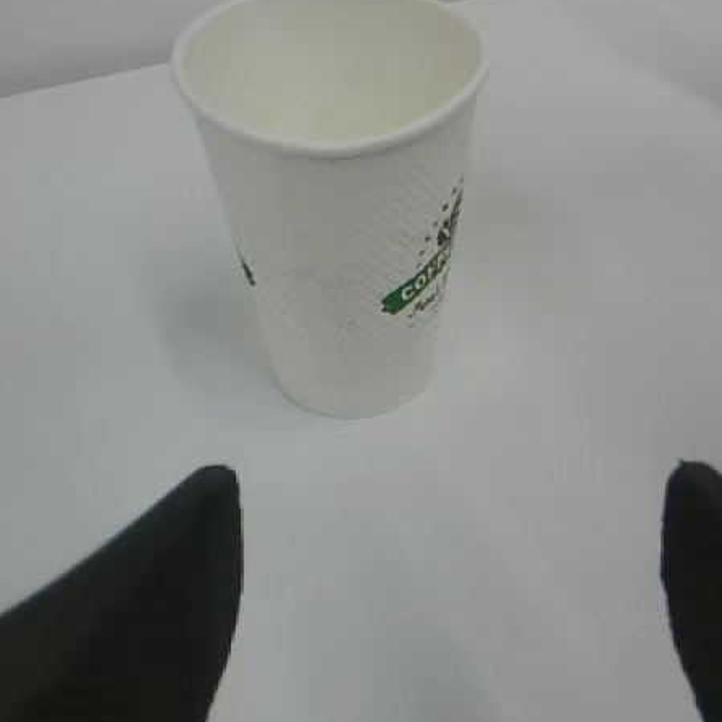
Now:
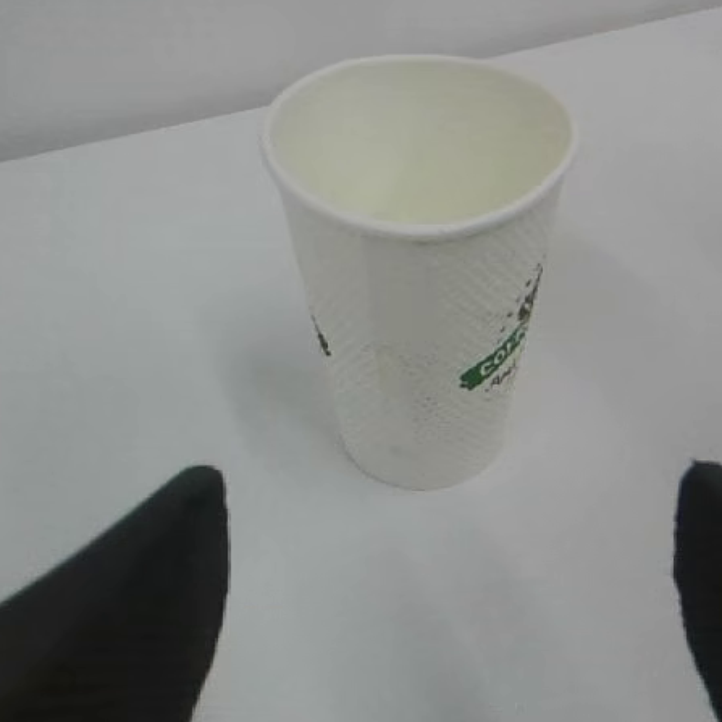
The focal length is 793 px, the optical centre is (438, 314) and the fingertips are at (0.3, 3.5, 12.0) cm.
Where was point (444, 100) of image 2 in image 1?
[360, 31]
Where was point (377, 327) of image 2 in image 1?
[296, 251]
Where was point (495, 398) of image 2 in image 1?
[419, 324]
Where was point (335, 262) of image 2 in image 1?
[250, 184]
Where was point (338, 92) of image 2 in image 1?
[252, 22]
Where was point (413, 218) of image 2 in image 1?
[326, 138]
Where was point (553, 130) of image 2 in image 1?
[463, 52]
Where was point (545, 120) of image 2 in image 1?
[455, 44]
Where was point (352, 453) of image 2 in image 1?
[283, 383]
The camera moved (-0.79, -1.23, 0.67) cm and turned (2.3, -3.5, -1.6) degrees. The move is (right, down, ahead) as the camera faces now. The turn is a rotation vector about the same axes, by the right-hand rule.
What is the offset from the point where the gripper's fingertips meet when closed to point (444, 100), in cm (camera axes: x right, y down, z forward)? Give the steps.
Same point in image 1: (360, 31)
Lens distortion: small
With the camera's turn undone = (360, 31) rotated by (-2.3, 3.5, 1.6) degrees = (417, 66)
Parallax in y = 66 - 100 = -34 px
Pixels from centre = 66 - 314 = -248 px
Depth = (focal length · move down - pixels from centre · move ahead) / parallax = (793 · (-1.23) - (-248) · 0.67) / (-34) = (-975.39 - (-166.16)) / (-34) = -809.23 / (-34) = 23.8 cm
Right of the camera = (x - centre x) · depth / focal length = (444 - 438) · 23.8 / 793 = 0.2 cm
Down from the camera = (y - centre y) · depth / focal length = (100 - 314) · 23.8 / 793 = -6.4 cm
Offset = (right, down, depth) - fingertips = (0.2, -6.4, 23.8) - (0.3, 3.5, 12.0) = (-0.1, -9.9, 11.8) cm
Between the fingers? no
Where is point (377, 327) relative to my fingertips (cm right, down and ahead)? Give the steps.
Same point in image 1: (296, 251)
Lens distortion: small
With the camera's turn undone = (296, 251) rotated by (-2.3, 3.5, 1.6) degrees = (347, 280)
Parallax in y = 280 - 327 = -47 px
Pixels from centre = 280 - 314 = -34 px
Depth = (focal length · move down - pixels from centre · move ahead) / parallax = (793 · (-1.23) - (-34) · 0.67) / (-47) = (-975.39 - (-22.78)) / (-47) = -952.61 / (-47) = 20.3 cm
Right of the camera = (x - centre x) · depth / focal length = (377 - 438) · 20.3 / 793 = -1.6 cm
Down from the camera = (y - centre y) · depth / focal length = (327 - 314) · 20.3 / 793 = 0.3 cm
Offset = (right, down, depth) - fingertips = (-1.6, 0.3, 20.3) - (0.3, 3.5, 12.0) = (-1.9, -3.2, 8.3) cm
Between the fingers? no
